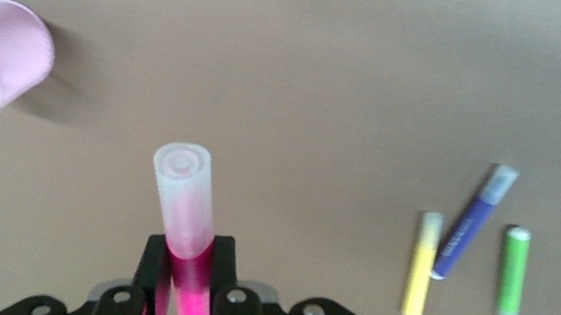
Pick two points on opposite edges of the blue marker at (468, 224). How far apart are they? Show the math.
Real size ≈ 13.0 cm
Endpoints: (432, 276), (509, 167)
Size in the image = sqrt((509 - 432)^2 + (276 - 167)^2) = 133 px
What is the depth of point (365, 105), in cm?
39.5
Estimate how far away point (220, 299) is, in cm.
11.8
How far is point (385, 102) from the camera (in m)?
0.39
